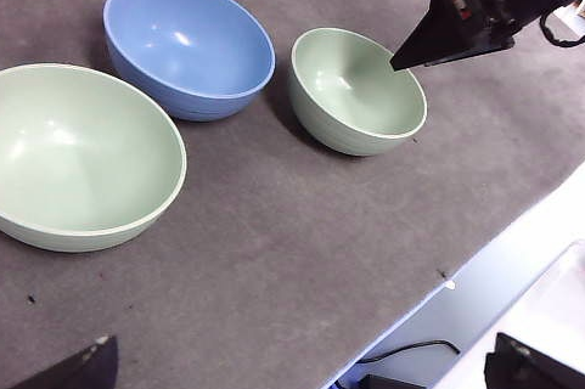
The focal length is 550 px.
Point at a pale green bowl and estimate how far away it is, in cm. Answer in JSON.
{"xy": [358, 105], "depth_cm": 56.7}
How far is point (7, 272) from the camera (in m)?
0.339
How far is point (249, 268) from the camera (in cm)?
40.8
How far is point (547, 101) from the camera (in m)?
0.747
